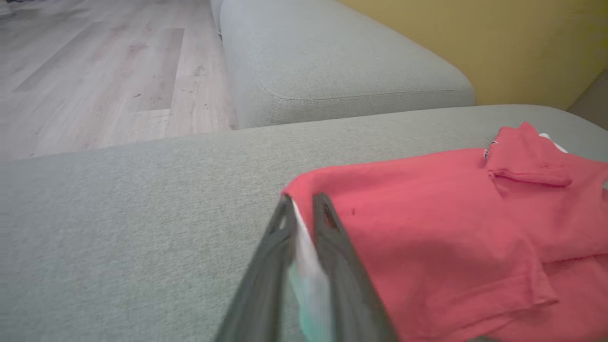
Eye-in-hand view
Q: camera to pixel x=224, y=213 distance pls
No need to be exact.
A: I'd say 0.18 m.
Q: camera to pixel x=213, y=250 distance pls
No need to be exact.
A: I'd say 0.16 m.
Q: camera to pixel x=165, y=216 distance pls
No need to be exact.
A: I'd say 0.18 m.
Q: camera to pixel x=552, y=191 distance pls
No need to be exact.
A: I'd say 0.19 m.
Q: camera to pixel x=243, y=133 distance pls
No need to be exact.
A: I'd say 0.28 m.
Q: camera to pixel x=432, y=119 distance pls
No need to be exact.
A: I'd say 0.33 m.
